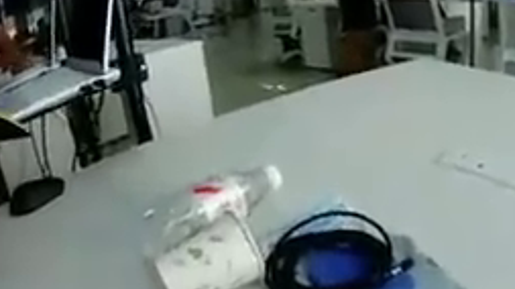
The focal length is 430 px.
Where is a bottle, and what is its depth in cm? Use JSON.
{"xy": [210, 198], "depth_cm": 43.4}
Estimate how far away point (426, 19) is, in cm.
274.1
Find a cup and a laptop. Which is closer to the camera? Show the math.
Cup: pixel (218, 259), depth ≈ 34.3 cm
Laptop: pixel (66, 86), depth ≈ 60.8 cm
Compare the depths: 34.3 < 60.8
Answer: cup
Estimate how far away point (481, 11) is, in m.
3.500
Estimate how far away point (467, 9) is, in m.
3.436
